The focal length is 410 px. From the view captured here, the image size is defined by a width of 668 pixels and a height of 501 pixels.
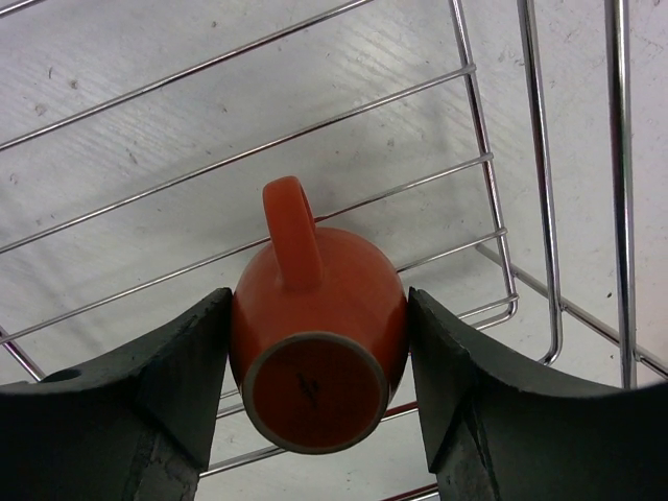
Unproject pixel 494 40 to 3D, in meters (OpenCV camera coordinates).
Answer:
(0.055, -0.077, 0.146)

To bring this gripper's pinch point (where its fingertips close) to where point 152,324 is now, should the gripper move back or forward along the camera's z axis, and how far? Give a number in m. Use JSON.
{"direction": "forward", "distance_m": 0.036}

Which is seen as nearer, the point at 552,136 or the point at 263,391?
the point at 263,391

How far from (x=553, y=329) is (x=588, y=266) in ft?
0.209

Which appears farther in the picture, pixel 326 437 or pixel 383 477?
pixel 383 477

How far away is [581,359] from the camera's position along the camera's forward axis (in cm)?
21.3

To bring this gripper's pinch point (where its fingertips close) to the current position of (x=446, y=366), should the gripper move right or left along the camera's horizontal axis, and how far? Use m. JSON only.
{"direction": "right", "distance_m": 0.034}

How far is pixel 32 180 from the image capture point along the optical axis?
154 mm

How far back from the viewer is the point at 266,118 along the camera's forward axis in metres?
0.151

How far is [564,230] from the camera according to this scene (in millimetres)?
180

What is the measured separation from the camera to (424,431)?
0.122 metres

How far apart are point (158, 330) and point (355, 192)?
9.2 cm

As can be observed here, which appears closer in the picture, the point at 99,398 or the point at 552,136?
the point at 99,398

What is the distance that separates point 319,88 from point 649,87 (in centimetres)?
12.8

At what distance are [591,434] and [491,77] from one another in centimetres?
13.8

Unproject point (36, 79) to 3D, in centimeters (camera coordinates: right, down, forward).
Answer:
(-10.6, -6.1, 14.0)

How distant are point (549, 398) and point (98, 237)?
0.171 metres

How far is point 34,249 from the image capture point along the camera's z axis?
0.166 metres

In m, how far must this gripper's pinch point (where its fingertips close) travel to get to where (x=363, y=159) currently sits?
0.065

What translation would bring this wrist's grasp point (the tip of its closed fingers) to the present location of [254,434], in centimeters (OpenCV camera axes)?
(-3.9, 7.3, 7.1)

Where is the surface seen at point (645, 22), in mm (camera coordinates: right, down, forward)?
(111, -84, 147)

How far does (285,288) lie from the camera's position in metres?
0.112

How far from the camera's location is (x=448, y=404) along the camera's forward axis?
3.82 inches

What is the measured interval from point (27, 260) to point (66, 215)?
0.028 metres

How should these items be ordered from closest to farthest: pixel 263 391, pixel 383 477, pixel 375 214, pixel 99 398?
pixel 99 398, pixel 263 391, pixel 375 214, pixel 383 477

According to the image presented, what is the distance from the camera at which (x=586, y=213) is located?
0.177 metres

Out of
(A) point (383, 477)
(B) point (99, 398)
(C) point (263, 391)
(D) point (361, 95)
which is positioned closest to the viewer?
(B) point (99, 398)
